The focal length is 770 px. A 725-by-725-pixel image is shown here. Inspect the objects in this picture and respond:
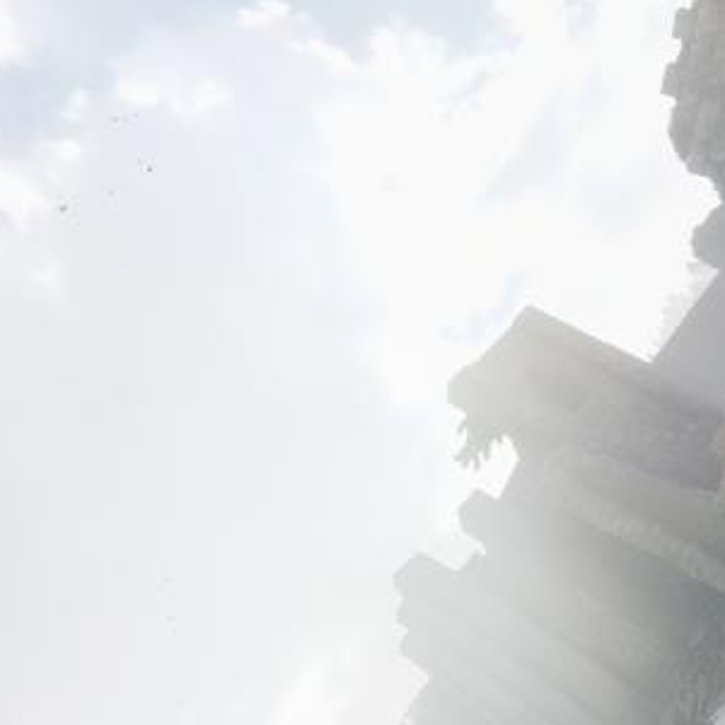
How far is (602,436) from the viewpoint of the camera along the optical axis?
30211 mm

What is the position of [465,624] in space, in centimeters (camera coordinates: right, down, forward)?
(495, 1251, 3542)

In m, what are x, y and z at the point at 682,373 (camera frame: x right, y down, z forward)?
(13.61, 0.60, 32.20)

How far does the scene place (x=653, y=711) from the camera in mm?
27071

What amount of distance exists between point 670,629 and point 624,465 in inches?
262

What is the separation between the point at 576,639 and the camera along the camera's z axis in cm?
2940

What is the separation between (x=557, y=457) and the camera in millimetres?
23844

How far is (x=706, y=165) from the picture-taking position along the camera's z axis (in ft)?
49.8

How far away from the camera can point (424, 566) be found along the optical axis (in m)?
35.5

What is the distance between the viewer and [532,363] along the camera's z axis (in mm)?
33183

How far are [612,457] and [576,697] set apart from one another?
619 inches

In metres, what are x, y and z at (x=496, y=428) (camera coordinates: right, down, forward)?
(5.72, 2.93, 32.08)

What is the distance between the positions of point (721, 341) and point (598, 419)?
7251 millimetres

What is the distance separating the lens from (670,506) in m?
21.3

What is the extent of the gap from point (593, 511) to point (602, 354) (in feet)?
36.9

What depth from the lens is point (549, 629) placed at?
2991cm

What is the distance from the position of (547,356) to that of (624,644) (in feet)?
40.5

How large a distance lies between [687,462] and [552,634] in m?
10.1
